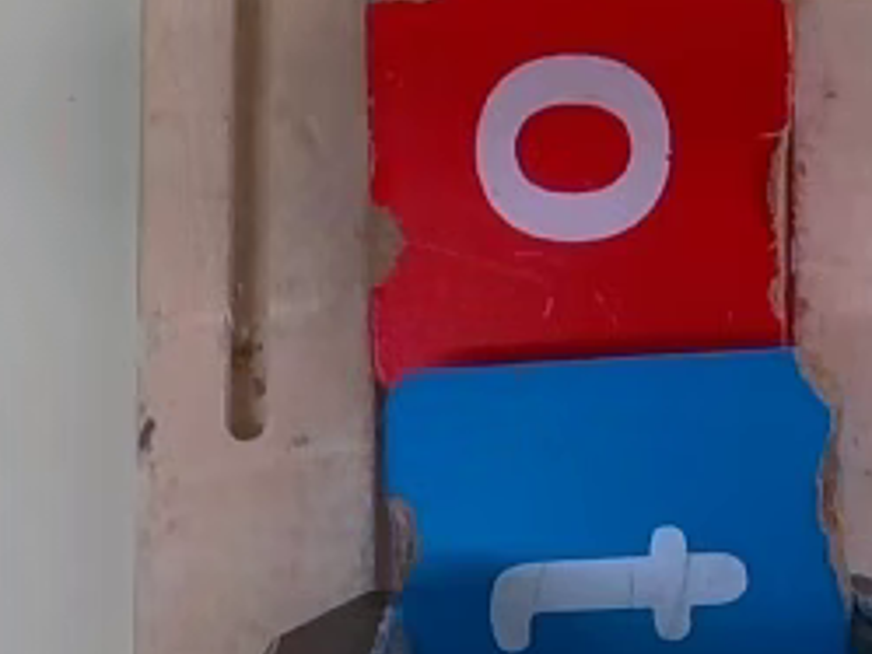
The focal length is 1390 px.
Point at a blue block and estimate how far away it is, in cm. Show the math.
Location: (628, 613)
Edge pixels: (404, 602), (834, 576)
Size in pixels = sqrt((834 - 404)**2 + (602 - 576)**2) = 431 px
Physical size ~ 2.8 cm
Depth = focal length * physical size / size in pixels = 1390 * 2.8 / 431 = 9.0 cm
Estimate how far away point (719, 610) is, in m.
0.09
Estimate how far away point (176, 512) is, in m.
0.10
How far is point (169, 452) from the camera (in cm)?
10.5
